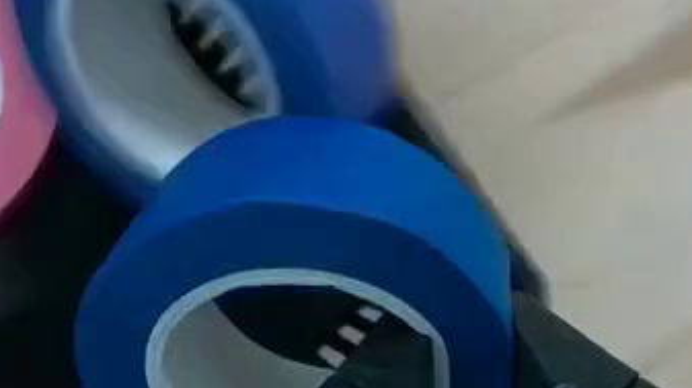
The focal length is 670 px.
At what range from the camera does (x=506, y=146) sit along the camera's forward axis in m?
0.172

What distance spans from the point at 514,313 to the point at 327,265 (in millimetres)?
28

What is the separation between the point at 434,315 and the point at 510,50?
0.106 metres

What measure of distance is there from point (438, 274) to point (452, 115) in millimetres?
99

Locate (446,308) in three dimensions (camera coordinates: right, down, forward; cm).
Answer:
(1.2, 1.4, 7.9)

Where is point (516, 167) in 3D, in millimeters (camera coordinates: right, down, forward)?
(45, -7, 174)

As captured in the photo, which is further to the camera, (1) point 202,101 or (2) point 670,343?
(2) point 670,343

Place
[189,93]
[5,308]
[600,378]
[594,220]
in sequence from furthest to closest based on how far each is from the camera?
[594,220] > [5,308] > [189,93] > [600,378]

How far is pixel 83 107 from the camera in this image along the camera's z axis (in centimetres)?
11.7

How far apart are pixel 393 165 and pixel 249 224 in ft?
0.071

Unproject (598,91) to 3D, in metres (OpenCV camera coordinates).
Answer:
(0.066, -0.027, 0.170)

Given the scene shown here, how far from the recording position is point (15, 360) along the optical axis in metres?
0.159

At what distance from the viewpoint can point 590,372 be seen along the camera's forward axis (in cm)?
7.1

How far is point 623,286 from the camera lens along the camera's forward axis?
0.597ft

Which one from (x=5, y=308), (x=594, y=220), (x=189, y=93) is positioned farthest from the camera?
(x=594, y=220)

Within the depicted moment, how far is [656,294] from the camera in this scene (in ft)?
0.600

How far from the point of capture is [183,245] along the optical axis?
79 mm

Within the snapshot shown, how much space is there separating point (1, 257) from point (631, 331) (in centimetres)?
16.4

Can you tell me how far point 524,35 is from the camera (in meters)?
0.166

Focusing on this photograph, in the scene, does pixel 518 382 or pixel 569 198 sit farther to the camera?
pixel 569 198

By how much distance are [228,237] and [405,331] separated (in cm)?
2.5

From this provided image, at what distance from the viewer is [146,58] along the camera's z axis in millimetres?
123

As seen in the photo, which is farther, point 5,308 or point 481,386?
point 5,308
